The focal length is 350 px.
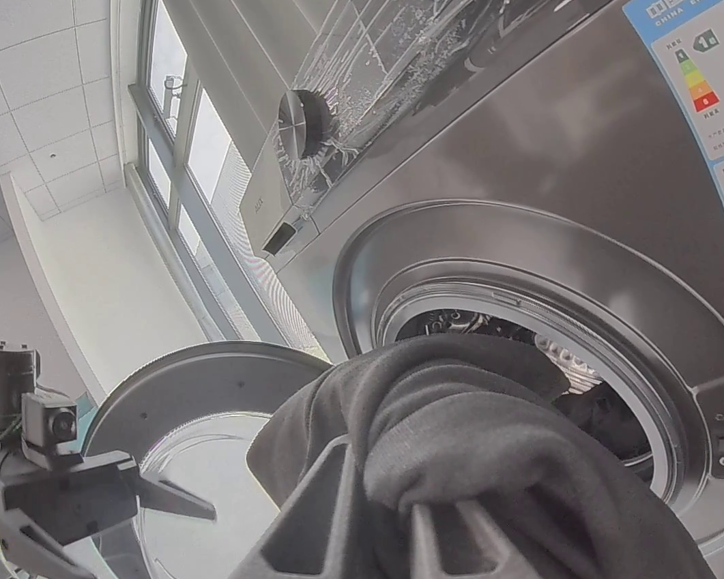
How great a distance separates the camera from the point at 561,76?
0.408ft

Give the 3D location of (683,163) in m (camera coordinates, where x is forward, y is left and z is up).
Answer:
(0.106, -0.132, 0.049)

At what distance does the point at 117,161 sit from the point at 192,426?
13.220ft

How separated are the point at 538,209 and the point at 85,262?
423.7 centimetres

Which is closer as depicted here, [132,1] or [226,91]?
[226,91]

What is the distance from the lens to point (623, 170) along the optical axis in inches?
5.03

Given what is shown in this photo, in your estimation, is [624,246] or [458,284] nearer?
[624,246]

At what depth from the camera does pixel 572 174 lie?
0.147 metres

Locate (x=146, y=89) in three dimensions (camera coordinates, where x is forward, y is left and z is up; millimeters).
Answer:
(2439, 1844, 1630)

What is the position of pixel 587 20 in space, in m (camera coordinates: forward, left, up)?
(0.102, -0.091, 0.108)

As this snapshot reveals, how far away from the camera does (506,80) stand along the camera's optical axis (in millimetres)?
144

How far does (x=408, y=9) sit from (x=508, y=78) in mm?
68

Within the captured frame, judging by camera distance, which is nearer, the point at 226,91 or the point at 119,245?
the point at 226,91

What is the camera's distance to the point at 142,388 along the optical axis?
1.267 feet

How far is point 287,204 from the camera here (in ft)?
1.179

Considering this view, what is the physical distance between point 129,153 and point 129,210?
24.54 inches

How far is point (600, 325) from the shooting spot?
0.188 metres

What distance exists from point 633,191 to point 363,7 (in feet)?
0.613

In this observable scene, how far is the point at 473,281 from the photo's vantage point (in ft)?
0.814

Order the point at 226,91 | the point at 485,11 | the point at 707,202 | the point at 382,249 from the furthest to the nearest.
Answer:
the point at 226,91 → the point at 382,249 → the point at 485,11 → the point at 707,202

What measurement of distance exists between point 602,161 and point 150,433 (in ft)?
1.646

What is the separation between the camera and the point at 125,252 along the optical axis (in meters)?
3.371

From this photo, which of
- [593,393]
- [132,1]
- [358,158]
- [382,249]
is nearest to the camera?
[358,158]
